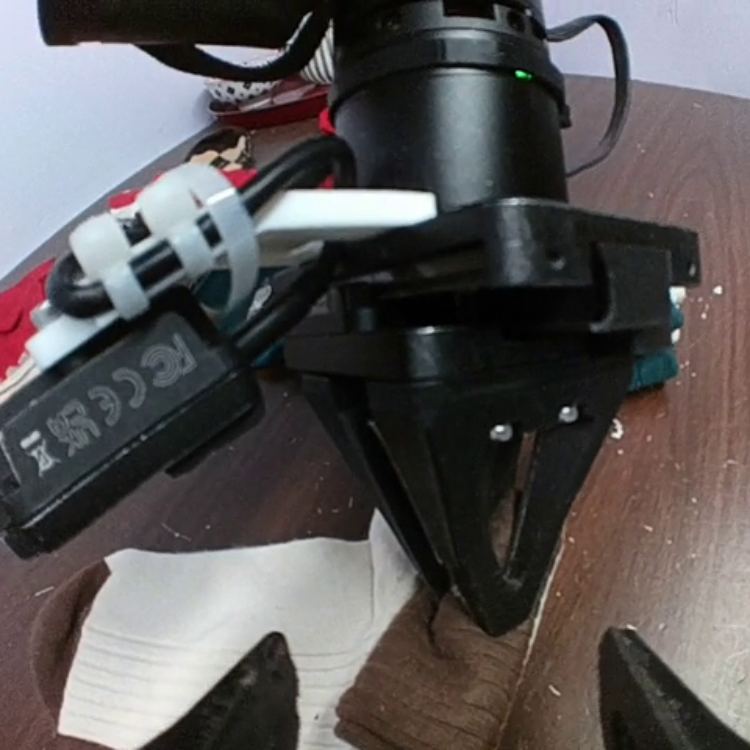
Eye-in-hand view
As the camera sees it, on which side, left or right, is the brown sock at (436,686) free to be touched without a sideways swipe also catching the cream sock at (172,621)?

right

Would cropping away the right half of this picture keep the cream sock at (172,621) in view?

yes

